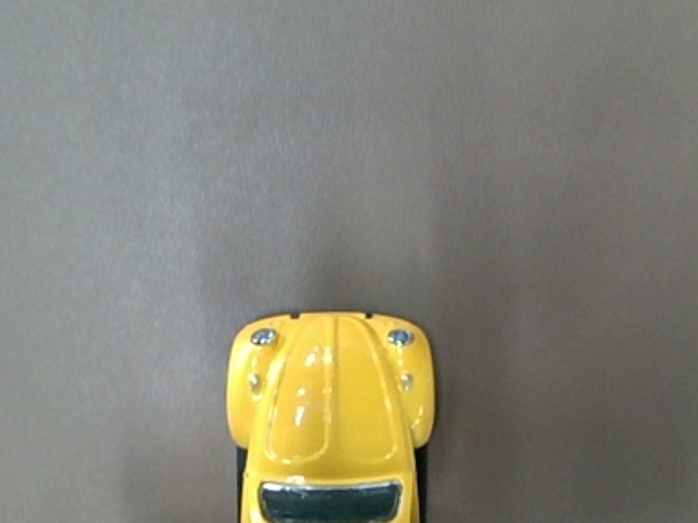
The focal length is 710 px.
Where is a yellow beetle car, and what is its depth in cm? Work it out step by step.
Pixel: (330, 390)
Opposite edges: (241, 519), (420, 519)
Size in pixels = 420 - 241 = 179 px
Physical size ≈ 3.7 cm
Depth = focal length × physical size / size in pixels = 710 × 3.7 / 179 = 14.7 cm
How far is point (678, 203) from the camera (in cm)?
17.5
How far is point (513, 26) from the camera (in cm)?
17.1
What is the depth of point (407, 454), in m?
0.146
